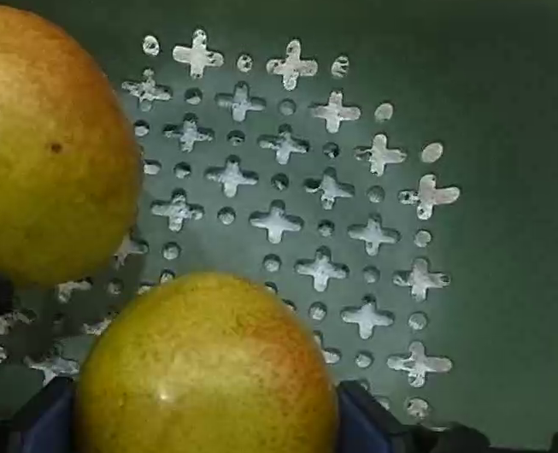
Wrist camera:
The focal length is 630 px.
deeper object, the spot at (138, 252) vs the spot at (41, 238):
The spot at (138, 252).
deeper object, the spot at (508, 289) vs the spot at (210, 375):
The spot at (508, 289).
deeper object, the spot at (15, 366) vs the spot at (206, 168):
The spot at (206, 168).
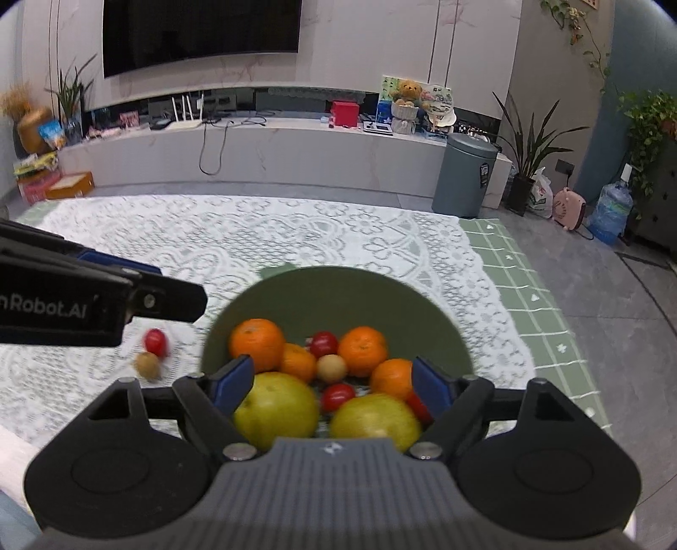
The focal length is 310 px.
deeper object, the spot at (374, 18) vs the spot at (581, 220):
The spot at (581, 220).
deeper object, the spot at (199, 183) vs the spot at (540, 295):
The spot at (199, 183).
